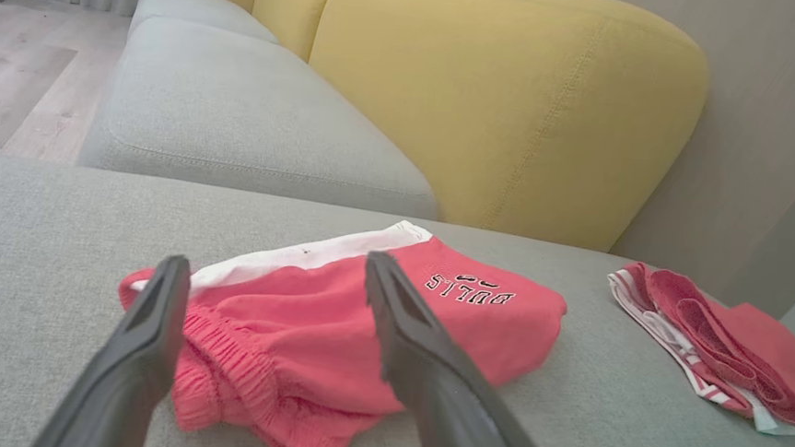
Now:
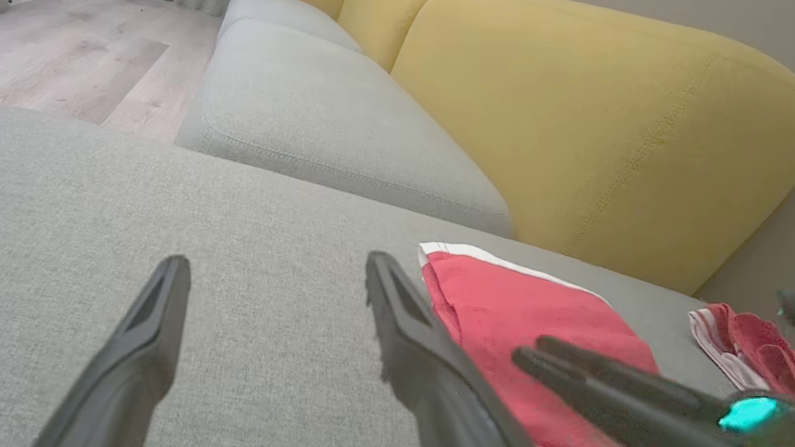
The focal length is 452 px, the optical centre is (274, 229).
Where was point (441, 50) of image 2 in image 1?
[353, 34]
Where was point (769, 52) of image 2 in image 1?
[655, 10]
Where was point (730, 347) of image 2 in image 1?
[650, 305]
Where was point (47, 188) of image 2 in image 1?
out of view
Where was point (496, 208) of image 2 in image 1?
[419, 189]
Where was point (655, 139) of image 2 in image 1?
[560, 106]
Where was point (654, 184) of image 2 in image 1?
[563, 150]
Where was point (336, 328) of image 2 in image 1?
hidden
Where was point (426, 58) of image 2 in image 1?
[339, 44]
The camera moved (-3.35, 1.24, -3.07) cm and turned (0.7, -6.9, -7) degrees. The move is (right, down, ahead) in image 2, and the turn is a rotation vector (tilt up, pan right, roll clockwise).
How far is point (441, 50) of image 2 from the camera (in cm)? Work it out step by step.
Same point in image 1: (353, 34)
Lens distortion: small
Without the rotation = (353, 34) rotated by (-0.7, 6.9, 7) degrees = (434, 49)
Parallax in x = 434 - 441 = -7 px, too small to triangulate
Depth: about 126.7 cm
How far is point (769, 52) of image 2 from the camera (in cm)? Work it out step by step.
Same point in image 1: (655, 10)
Lens distortion: too large to triangulate
Depth: about 73.9 cm
